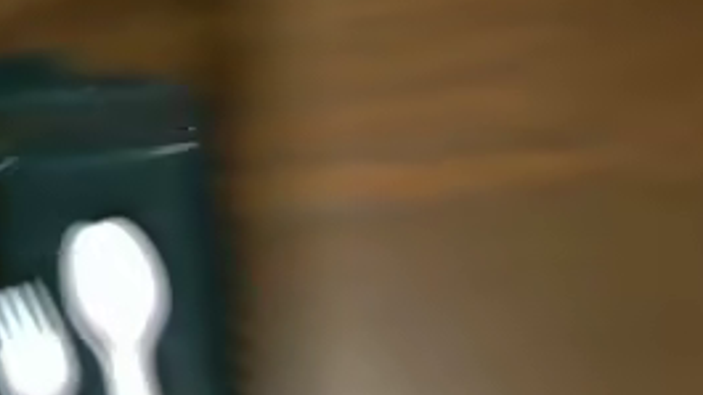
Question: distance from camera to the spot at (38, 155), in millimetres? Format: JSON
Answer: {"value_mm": 347}

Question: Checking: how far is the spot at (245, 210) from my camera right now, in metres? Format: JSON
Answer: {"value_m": 0.350}

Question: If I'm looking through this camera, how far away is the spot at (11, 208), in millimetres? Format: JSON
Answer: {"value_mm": 351}

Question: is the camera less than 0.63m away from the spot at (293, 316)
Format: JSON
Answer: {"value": true}

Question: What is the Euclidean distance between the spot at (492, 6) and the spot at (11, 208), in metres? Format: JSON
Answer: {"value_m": 0.211}

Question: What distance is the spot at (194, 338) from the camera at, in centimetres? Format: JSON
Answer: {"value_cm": 34.5}

